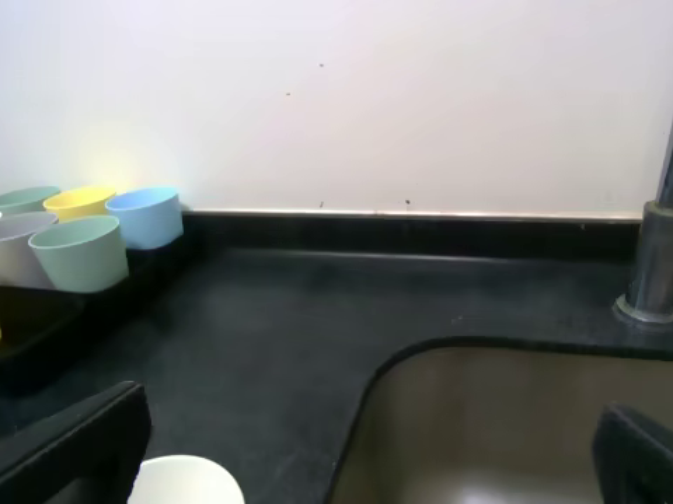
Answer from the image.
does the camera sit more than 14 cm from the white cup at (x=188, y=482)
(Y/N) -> Y
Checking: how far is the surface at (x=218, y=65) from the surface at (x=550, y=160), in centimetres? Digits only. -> 35
